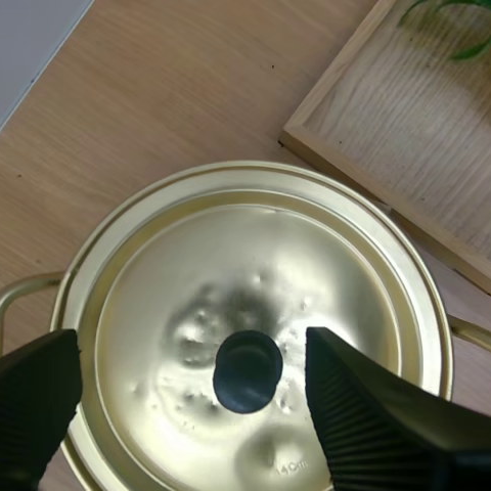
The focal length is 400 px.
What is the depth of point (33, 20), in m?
0.249
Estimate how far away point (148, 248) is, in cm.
17.4
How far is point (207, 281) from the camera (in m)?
0.170
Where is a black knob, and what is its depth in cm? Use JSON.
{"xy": [248, 370], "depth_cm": 13.9}
